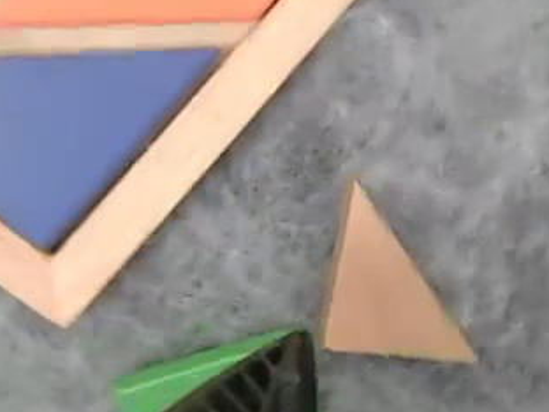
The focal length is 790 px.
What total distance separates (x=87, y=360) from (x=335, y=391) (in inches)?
2.04

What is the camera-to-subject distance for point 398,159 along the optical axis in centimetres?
16.6

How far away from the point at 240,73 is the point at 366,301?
5.3 centimetres

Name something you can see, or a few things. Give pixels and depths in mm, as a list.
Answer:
- tan triangle (382,298): 165 mm

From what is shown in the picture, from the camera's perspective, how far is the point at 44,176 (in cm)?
15.3

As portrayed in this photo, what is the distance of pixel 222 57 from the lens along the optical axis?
0.156 meters

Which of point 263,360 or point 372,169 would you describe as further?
point 372,169

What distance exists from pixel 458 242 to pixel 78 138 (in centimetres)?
8.1

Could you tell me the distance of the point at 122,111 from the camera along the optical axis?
15.1 cm

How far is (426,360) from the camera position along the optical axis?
17.4 centimetres

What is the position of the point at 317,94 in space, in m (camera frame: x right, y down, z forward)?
(0.009, -0.023, 0.162)

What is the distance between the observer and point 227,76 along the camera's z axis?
0.153 metres

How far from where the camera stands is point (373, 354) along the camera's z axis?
0.172 meters

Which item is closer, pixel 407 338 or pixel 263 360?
pixel 263 360

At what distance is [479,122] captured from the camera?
0.550ft

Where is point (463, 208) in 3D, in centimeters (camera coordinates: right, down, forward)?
(4.1, 0.0, 17.0)

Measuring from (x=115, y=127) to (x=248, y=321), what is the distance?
0.157 ft
